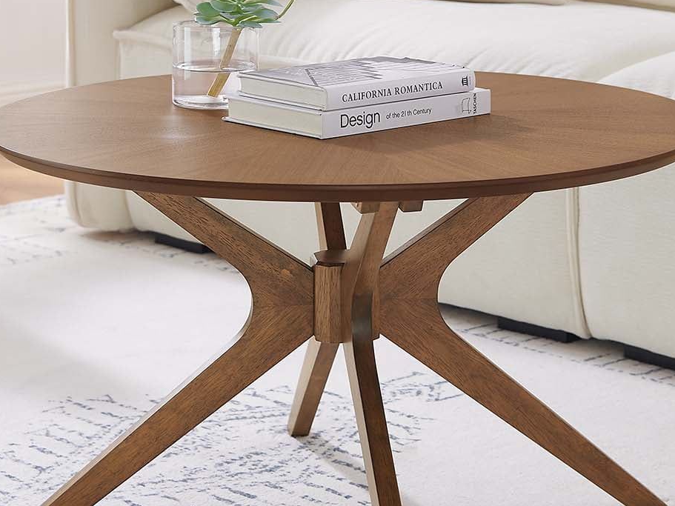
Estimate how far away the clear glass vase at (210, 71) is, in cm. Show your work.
Edge pixels: (215, 24), (215, 110)
Actual size ≈ 10.2 cm
Apparent size = 110 - 24 = 86 px
Focal length ≈ 1590 px
Distance = focal length · actual size / apparent size = 1590 · 10.2 / 86 = 188.6 cm
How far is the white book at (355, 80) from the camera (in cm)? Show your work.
Edge pixels: (236, 95), (468, 70)
Actual size ≈ 25.3 cm
Apparent size = √((468 - 236)² + (95 - 70)²) = 233 px
Distance = focal length · actual size / apparent size = 1590 · 25.3 / 233 = 172.6 cm
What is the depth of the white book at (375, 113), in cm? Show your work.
Edge pixels: (225, 118), (490, 111)
Actual size ≈ 28.4 cm
Apparent size = √((490 - 225)² + (118 - 111)²) = 265 px
Distance = focal length · actual size / apparent size = 1590 · 28.4 / 265 = 170.4 cm
